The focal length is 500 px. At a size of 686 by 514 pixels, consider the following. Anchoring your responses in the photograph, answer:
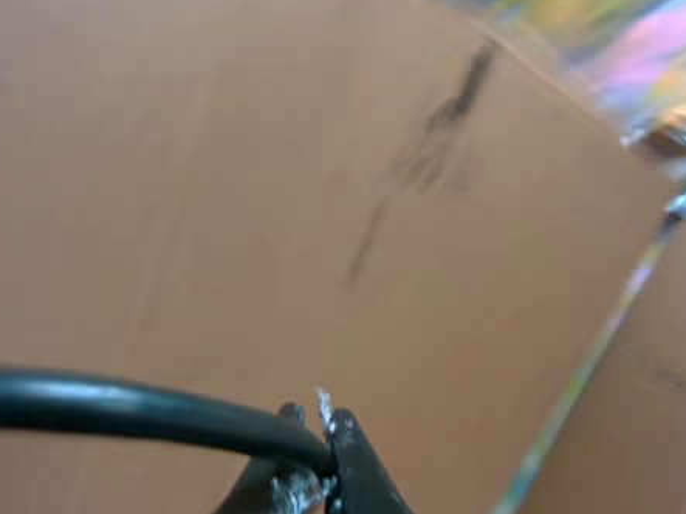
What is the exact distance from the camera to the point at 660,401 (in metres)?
0.853

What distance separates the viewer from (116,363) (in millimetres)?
326

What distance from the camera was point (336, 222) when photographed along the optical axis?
0.390m

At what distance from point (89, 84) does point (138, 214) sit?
7.7cm

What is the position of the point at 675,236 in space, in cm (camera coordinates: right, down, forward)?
(54.8, -3.5, 84.4)

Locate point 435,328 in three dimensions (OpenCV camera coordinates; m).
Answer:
(0.100, 0.077, 0.548)

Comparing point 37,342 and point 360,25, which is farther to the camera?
point 360,25

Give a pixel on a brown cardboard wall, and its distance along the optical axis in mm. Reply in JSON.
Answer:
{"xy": [137, 157], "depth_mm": 278}

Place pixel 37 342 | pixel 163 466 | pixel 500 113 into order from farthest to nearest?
pixel 500 113
pixel 163 466
pixel 37 342

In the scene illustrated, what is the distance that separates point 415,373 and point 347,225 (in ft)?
0.787

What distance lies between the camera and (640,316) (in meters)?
0.881

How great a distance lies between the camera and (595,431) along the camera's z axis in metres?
0.918

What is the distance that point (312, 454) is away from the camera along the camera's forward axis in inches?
2.76

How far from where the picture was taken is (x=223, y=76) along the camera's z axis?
11.34 inches

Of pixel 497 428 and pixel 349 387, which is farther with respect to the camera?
pixel 497 428

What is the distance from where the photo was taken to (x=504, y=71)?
43.5cm

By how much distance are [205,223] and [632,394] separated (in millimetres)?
853

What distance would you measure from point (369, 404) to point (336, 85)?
33.6cm
